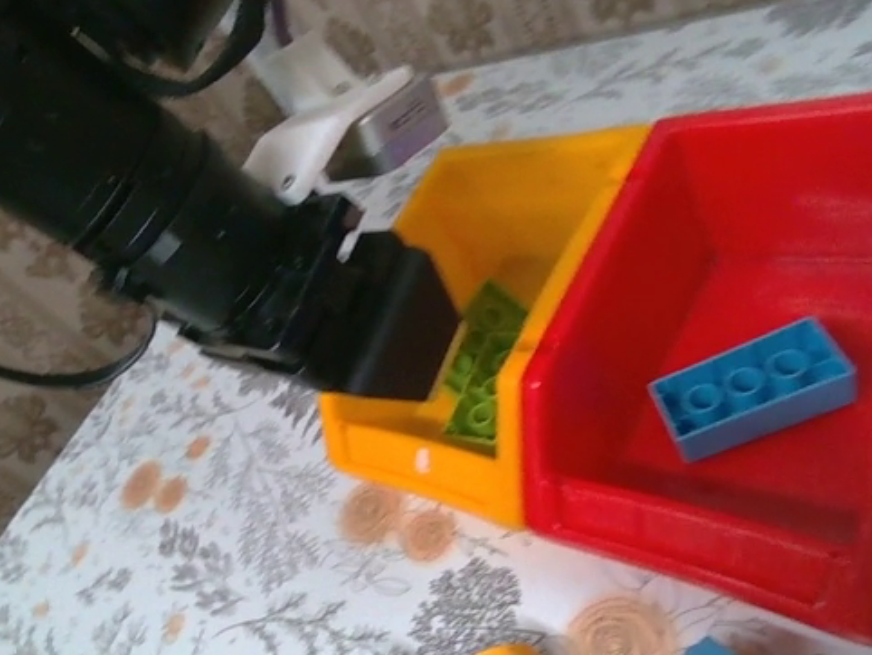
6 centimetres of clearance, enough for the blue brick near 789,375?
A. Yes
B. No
A
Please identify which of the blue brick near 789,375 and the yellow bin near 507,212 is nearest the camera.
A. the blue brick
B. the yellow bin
A
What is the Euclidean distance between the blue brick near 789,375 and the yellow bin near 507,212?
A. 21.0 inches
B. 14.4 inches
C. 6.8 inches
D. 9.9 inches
C
